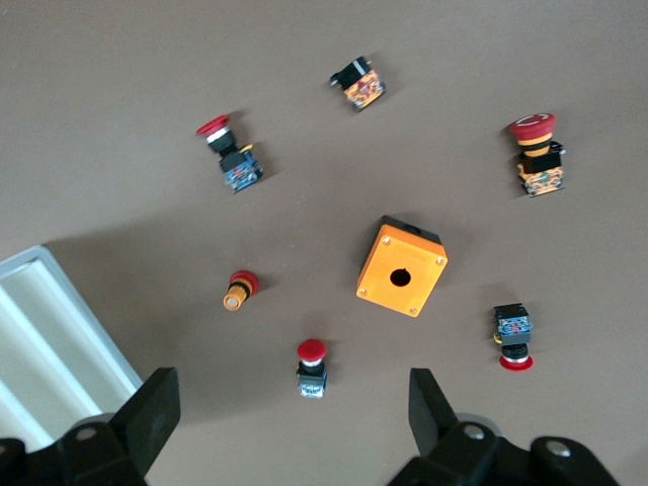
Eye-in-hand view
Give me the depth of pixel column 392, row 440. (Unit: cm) 59.5
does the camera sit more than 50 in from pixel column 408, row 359 No.
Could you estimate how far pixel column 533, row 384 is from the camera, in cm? 51.9
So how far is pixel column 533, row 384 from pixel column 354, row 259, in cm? 29.6
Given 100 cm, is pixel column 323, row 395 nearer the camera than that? Yes.
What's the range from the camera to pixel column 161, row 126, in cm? 44.5
